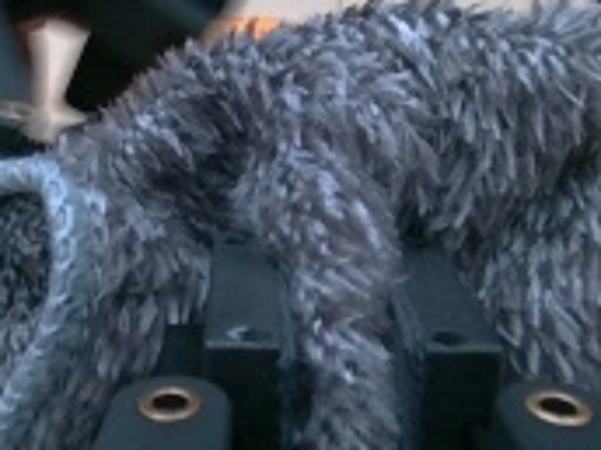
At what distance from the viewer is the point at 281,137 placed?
0.088m

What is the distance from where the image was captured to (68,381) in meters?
0.085

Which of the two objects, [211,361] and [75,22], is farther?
[75,22]

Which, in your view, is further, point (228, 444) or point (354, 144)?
point (354, 144)

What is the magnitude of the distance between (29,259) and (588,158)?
0.227 feet

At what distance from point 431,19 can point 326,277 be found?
0.038m

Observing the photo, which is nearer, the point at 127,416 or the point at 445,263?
the point at 127,416

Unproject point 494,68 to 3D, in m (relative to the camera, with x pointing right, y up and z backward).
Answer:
(0.023, 0.019, -0.094)

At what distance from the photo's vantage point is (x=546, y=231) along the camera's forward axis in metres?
0.098

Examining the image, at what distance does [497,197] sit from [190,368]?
43mm

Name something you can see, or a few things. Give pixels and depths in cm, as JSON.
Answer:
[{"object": "grey fur", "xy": [449, 141], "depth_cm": 9.3}]

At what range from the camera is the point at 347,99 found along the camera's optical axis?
0.090m

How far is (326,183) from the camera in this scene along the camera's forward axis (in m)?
0.085

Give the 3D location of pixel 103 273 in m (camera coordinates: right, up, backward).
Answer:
(-0.022, -0.005, -0.083)

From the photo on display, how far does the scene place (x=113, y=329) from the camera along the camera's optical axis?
0.085m

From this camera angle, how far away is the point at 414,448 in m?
0.076

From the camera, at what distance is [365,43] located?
3.79 inches
